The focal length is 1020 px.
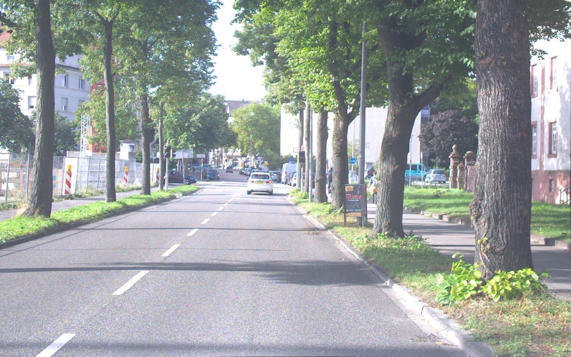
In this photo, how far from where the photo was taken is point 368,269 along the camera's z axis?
16866 mm

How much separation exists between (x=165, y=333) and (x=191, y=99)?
4453 centimetres

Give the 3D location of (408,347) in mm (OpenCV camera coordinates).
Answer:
(1136, 1560, 9272)

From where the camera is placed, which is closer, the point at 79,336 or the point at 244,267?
the point at 79,336

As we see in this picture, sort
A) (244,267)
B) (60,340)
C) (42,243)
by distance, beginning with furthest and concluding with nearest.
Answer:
1. (42,243)
2. (244,267)
3. (60,340)

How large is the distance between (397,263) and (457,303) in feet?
19.1

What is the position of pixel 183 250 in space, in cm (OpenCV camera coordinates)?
(-197, 148, 2010)

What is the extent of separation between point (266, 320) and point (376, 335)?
1406mm

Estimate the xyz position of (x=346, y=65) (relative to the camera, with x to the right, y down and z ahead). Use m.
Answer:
(1.99, -3.43, 32.27)

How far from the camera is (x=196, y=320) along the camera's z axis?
10.5 meters

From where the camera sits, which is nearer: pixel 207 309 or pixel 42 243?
pixel 207 309

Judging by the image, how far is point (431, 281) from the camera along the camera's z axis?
13495 mm

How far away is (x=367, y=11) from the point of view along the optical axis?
66.1 feet

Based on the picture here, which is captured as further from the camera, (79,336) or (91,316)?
(91,316)

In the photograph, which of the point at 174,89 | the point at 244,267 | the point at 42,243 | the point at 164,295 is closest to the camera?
the point at 164,295

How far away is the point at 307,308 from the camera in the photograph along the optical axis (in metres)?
11.8

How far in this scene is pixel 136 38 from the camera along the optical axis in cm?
4122

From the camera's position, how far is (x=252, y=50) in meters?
56.5

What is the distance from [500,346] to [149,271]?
26.7 ft

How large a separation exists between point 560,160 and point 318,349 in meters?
45.4

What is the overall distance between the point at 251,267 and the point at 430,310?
20.3 feet

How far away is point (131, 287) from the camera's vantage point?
13.5 m

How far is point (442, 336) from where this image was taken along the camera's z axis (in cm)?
988
